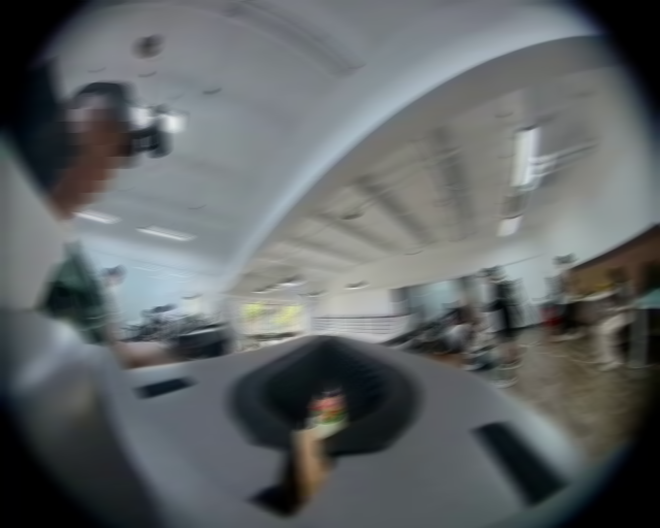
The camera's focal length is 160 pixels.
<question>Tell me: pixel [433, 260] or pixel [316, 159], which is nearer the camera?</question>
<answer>pixel [316, 159]</answer>
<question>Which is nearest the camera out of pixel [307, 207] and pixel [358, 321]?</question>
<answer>pixel [307, 207]</answer>
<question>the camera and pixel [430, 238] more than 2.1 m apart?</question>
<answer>Yes.</answer>
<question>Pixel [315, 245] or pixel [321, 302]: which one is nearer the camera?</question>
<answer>pixel [315, 245]</answer>
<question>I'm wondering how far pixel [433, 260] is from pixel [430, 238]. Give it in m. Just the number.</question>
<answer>1.02</answer>
